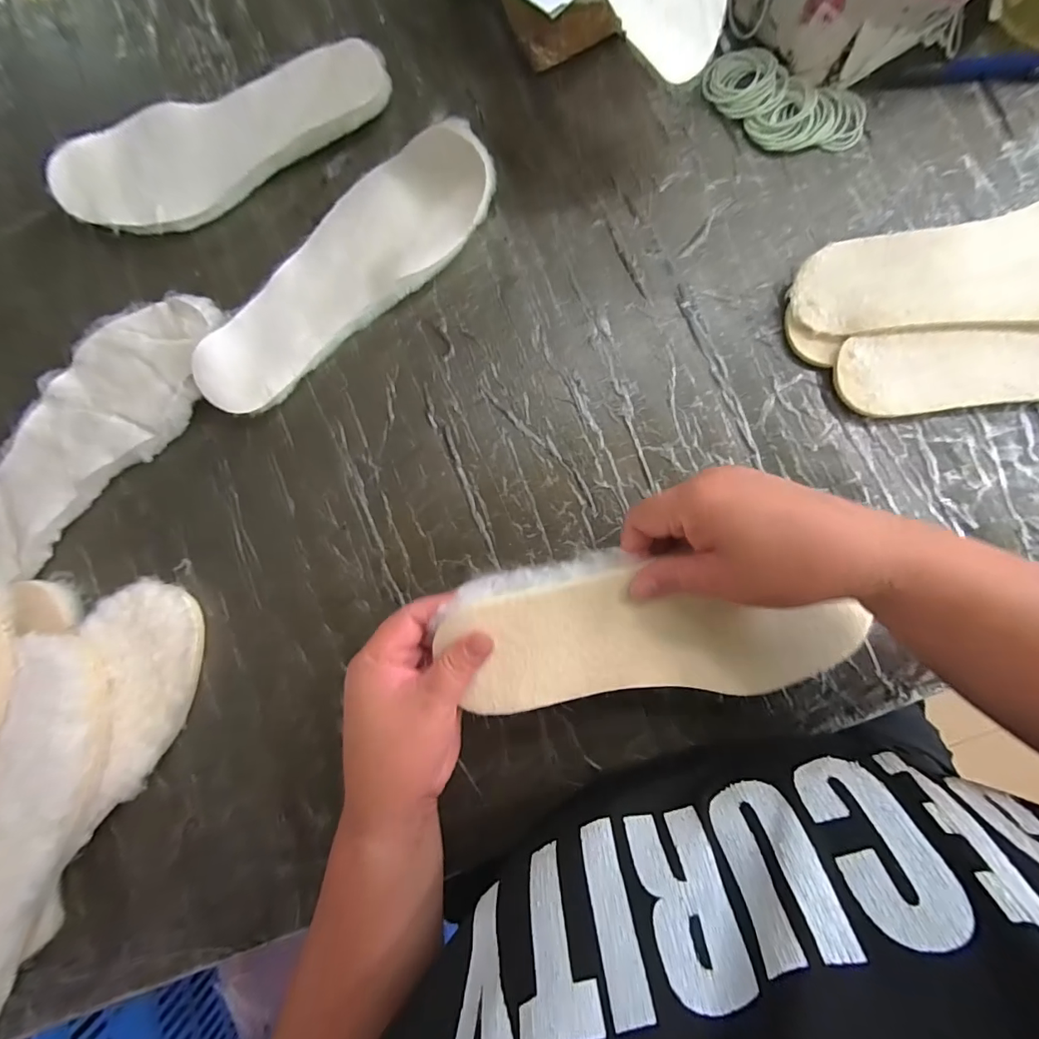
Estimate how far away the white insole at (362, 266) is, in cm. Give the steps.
Endpoints: (207, 401), (484, 148)
Real span ≈ 28.9 cm
Span in pixels = √((484 - 207)² + (401 - 148)²) = 375 px
Focal length ≈ 470 px
Distance = focal length · real span / span in pixels = 470 · 28.9 / 375 = 36.2 cm
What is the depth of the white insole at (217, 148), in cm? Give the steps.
Endpoints: (58, 205), (391, 89)
Real span ≈ 28.3 cm
Span in pixels = √((391 - 58)² + (205 - 89)²) = 353 px
Distance = focal length · real span / span in pixels = 470 · 28.3 / 353 = 37.7 cm
